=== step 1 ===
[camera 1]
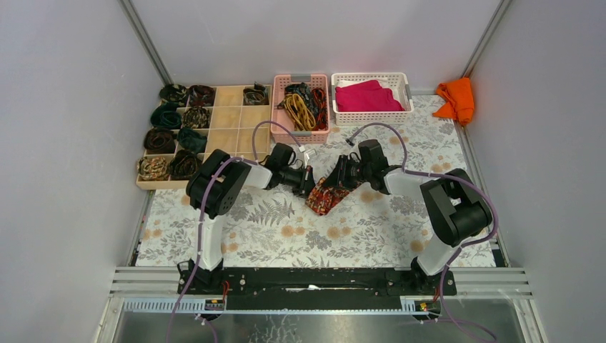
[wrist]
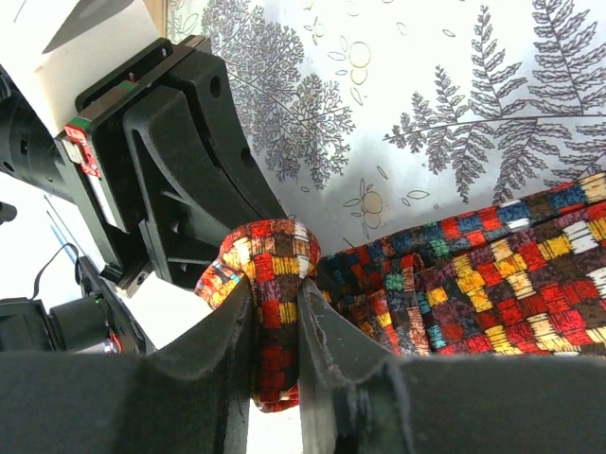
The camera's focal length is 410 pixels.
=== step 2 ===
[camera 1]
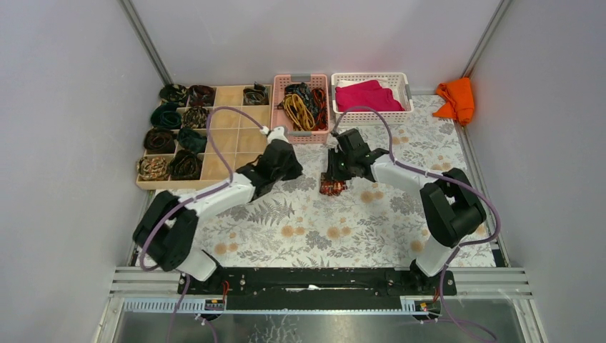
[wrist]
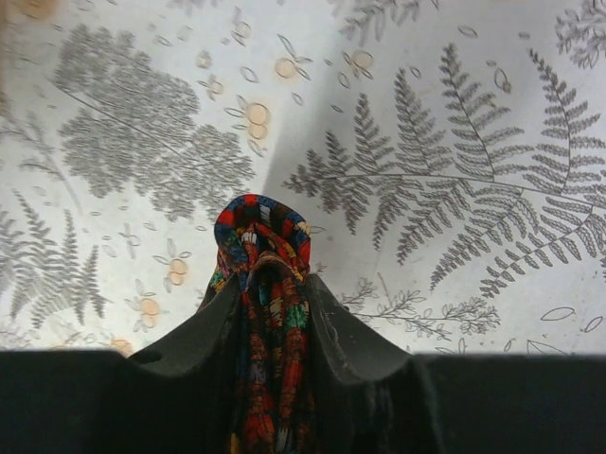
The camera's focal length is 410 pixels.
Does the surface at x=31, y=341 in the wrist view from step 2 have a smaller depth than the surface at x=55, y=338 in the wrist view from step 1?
Yes
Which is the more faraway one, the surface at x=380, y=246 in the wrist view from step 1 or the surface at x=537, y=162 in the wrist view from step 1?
The surface at x=380, y=246 in the wrist view from step 1
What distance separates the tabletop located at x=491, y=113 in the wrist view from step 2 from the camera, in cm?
16.4 cm
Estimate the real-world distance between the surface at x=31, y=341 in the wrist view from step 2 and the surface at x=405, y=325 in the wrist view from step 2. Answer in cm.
26.1 cm
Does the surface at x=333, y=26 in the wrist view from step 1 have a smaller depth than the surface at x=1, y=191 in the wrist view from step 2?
Yes
